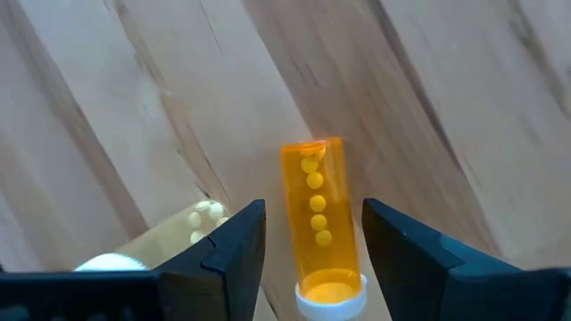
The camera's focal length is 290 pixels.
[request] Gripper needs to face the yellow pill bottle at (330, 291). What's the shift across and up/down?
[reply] right by 0 centimeters, down by 3 centimeters
